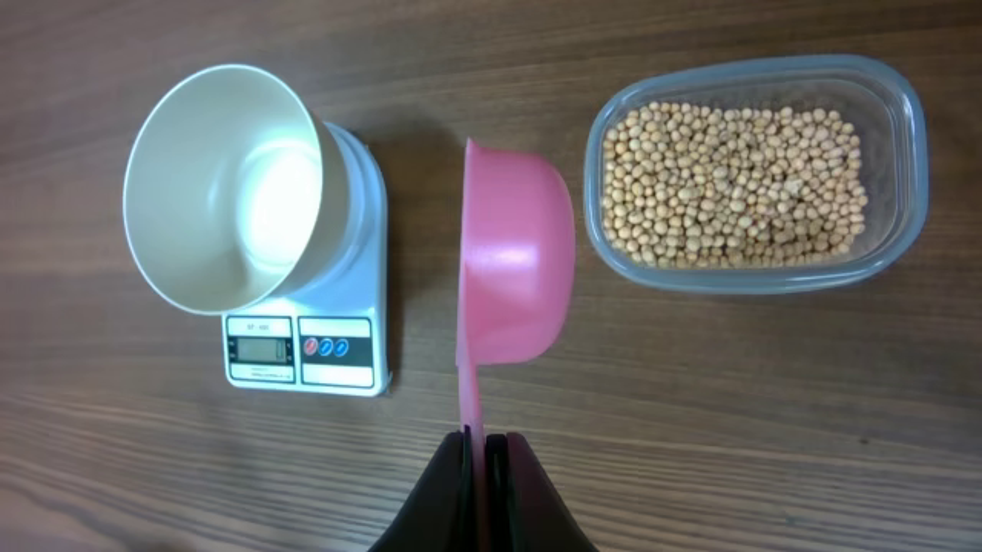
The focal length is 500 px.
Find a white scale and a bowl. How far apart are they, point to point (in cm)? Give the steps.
White scale: at (304, 339), depth ~ 39.8 cm
Bowl: at (850, 85), depth ~ 25.1 cm
Offset in the image plane ~ 36.3 cm
Depth offset = 39.8 - 25.1 = 14.7 cm
Distance = sqrt(offset in the image plane**2 + depth offset**2) = sqrt(36.3**2 + 14.7**2) = 39.2 cm
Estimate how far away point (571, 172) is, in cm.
35.9
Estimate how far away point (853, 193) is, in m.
0.27
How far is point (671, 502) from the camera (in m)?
0.33
